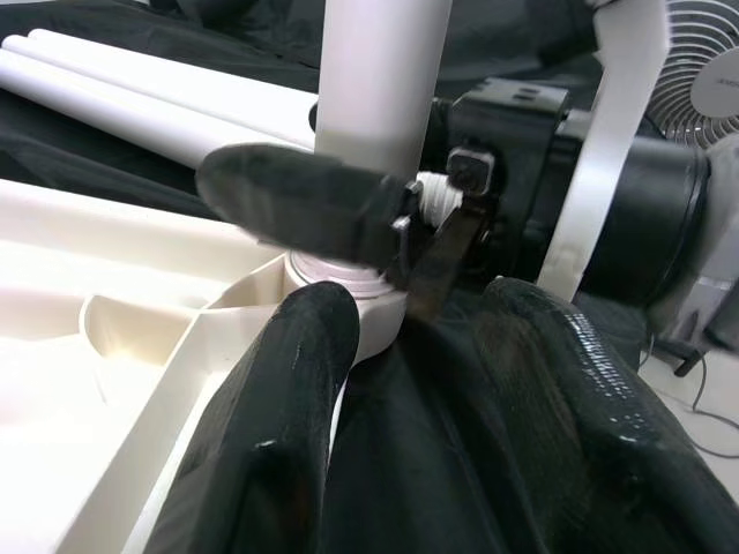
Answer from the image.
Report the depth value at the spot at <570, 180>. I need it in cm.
11.2 cm.
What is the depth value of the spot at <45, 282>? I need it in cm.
19.1 cm.
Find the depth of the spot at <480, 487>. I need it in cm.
15.8 cm.
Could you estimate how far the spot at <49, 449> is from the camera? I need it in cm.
14.5 cm.
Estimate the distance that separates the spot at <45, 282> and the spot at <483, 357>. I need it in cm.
18.4 cm.
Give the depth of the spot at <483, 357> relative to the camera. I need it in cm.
10.0 cm.
